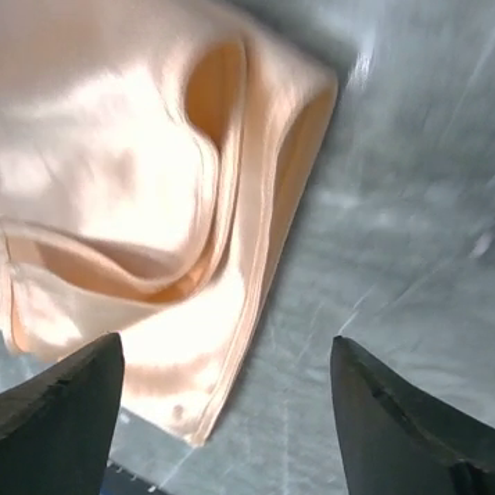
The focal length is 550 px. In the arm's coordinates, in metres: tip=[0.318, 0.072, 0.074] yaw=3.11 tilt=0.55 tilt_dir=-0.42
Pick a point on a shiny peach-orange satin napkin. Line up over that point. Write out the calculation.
Shiny peach-orange satin napkin: pixel (74, 143)
Spot straight below the gripper: (316, 240)
Gap right in the image ≈ -0.108 m
Gap up in the image ≈ 0.014 m
Image right, in the arm's axes = (cos(yaw), sin(yaw)) = (cos(3.11), sin(3.11)) = (-1.000, 0.032)
Image up, in the arm's axes = (-sin(yaw), cos(yaw)) = (-0.032, -1.000)
Move = gap right × image right + gap up × image up = -0.108 × (-1.000, 0.032) + 0.014 × (-0.032, -1.000) = (0.108, -0.017) m
Target = tip + move = (0.318, 0.072) + (0.108, -0.017) = (0.426, 0.055) m
Length of the move = √(0.108² + (-0.017)²) = 0.109 m
Already lined up (within 0.02 m)? 0.109 ≥ 0.02, so no
